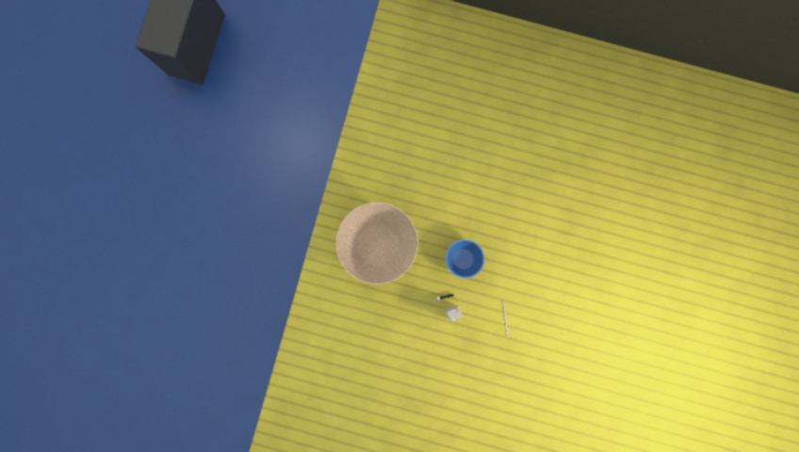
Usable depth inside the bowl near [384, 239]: 8.3 cm
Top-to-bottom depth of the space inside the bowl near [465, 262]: 3.7 cm
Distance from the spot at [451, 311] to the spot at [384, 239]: 22.0 cm
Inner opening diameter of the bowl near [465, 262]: 7.7 cm
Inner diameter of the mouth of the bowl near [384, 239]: 16.7 cm
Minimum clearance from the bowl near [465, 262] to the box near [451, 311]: 6.0 cm
